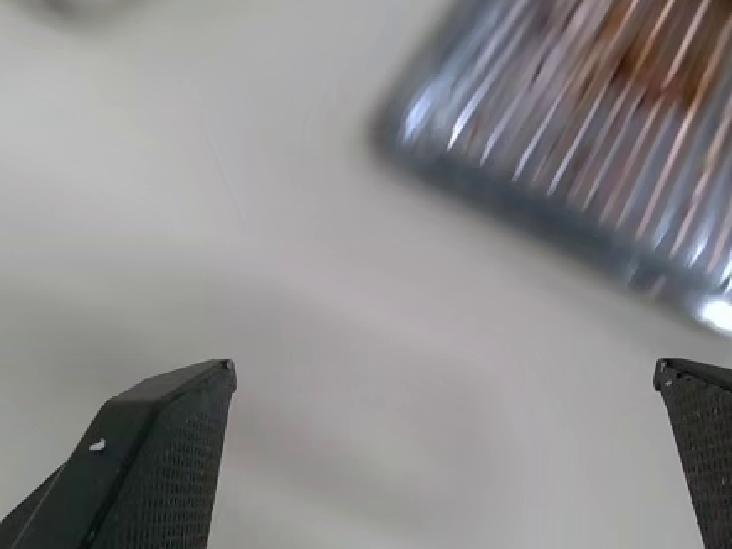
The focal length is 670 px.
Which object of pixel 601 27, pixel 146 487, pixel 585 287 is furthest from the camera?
pixel 601 27

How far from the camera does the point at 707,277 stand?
0.209m

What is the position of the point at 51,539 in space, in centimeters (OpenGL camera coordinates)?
(-2.9, -2.4, -5.9)

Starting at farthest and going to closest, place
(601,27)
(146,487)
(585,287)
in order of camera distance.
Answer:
(601,27), (585,287), (146,487)

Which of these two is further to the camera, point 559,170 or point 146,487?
point 559,170

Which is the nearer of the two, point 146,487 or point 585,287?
point 146,487

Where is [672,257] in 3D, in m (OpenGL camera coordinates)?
(0.099, 0.005, -0.212)

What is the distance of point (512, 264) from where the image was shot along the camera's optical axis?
0.206 meters

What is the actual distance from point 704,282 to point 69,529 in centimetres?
20.2

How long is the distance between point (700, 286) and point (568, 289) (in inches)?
1.76

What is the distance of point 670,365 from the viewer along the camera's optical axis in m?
0.099

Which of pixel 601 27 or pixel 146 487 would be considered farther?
pixel 601 27

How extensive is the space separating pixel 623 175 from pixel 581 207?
0.87 inches

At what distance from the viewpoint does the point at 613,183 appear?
8.83 inches

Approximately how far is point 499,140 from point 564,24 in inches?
2.56

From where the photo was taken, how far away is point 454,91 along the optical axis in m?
0.237

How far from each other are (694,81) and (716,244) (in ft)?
0.234

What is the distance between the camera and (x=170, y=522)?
0.075 metres

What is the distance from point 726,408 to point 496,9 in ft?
0.693

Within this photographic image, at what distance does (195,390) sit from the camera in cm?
8.7

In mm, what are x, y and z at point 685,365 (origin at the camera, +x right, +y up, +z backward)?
(47, -13, -96)

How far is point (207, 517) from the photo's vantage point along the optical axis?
9.1cm

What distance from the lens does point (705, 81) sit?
0.250m
